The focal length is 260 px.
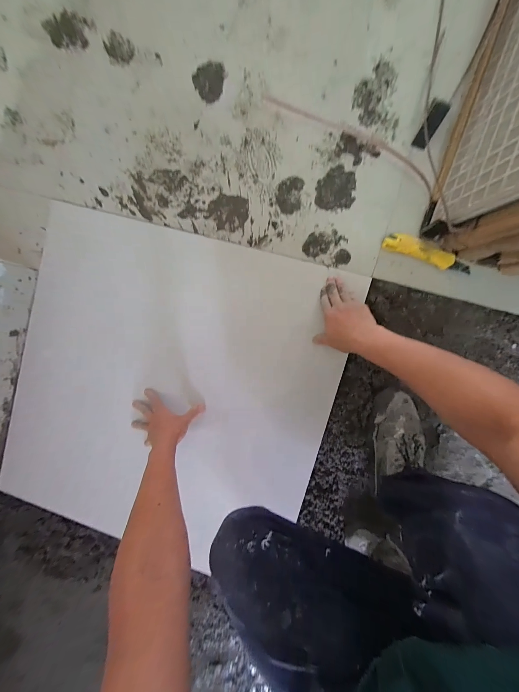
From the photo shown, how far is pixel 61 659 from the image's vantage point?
87.8 cm

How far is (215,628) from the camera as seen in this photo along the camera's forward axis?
2.277ft

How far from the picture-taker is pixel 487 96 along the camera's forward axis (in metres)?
0.481

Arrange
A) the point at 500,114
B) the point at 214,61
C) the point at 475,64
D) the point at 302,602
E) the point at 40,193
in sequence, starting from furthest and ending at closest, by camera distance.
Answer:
1. the point at 40,193
2. the point at 214,61
3. the point at 475,64
4. the point at 500,114
5. the point at 302,602

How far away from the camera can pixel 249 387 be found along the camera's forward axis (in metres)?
0.681

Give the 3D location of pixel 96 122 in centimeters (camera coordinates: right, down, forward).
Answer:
(-38.9, -53.3, 62.4)

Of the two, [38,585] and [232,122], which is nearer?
[232,122]

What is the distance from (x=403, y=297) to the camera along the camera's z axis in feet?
1.896

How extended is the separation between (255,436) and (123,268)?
58.0 centimetres

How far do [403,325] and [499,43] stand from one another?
54.6 centimetres

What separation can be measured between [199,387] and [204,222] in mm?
394

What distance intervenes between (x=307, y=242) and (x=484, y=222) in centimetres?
30.7

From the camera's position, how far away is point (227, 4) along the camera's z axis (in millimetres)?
567

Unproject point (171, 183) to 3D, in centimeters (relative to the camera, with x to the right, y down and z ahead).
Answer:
(-20.7, -38.2, 61.5)

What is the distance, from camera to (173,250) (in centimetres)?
62.5

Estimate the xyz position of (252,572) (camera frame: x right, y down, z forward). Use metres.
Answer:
(-0.010, 0.330, 0.381)

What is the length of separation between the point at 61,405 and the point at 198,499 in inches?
20.91

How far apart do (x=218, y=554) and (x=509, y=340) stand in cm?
70.3

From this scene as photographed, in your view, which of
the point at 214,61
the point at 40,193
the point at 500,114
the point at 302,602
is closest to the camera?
the point at 302,602

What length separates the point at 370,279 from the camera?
56.9 centimetres

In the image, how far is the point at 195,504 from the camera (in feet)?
1.985

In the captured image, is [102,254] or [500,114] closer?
[500,114]

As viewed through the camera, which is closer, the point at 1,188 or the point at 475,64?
the point at 475,64
